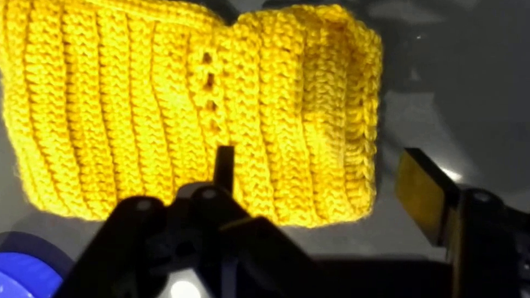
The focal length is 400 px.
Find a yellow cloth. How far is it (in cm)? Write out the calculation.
Pixel: (143, 84)
Edges: (2, 91), (376, 111)
Apparent size = √((376 − 2)² + (111 − 91)²) = 375 px
Physical size ≈ 24.8 cm
Distance from the camera = focal length × physical size / apparent size = 400 × 24.8 / 375 = 26.5 cm
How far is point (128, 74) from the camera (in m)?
0.261
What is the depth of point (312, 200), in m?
0.247
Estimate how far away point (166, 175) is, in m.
0.274
